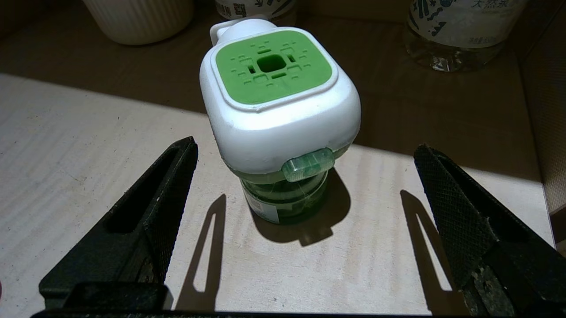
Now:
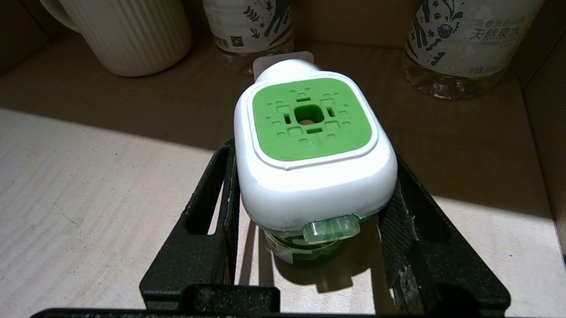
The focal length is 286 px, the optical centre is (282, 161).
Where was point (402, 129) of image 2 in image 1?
[401, 98]
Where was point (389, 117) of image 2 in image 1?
[389, 88]
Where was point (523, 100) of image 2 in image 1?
[520, 74]
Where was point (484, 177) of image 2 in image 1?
[478, 144]
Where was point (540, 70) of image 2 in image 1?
[538, 43]
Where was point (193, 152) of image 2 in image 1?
[194, 117]
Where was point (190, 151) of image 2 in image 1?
[192, 116]
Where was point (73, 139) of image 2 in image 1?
[75, 104]
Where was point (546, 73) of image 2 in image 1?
[544, 45]
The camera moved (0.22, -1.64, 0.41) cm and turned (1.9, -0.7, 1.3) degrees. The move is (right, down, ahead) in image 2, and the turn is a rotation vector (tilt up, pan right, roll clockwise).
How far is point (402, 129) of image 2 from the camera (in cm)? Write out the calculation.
Same point in image 1: (401, 98)
Lens distortion: small
Without the rotation = (401, 98) rotated by (-1.9, 0.7, -1.3) degrees = (403, 105)
Parallax in y = 105 - 129 = -24 px
Pixels from centre = 105 - 161 = -56 px
Depth = (focal length * move down - pixels from centre * move ahead) / parallax = (286 * (-1.64) - (-56) * 0.41) / (-24) = (-469.04 - (-22.96)) / (-24) = -446.08 / (-24) = 18.6 cm
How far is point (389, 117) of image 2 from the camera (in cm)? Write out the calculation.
Same point in image 1: (389, 88)
Lens distortion: small
Without the rotation = (389, 88) rotated by (-1.9, 0.7, -1.3) degrees = (391, 95)
Parallax in y = 95 - 117 = -22 px
Pixels from centre = 95 - 161 = -66 px
Depth = (focal length * move down - pixels from centre * move ahead) / parallax = (286 * (-1.64) - (-66) * 0.41) / (-22) = (-469.04 - (-27.06)) / (-22) = -441.98 / (-22) = 20.1 cm
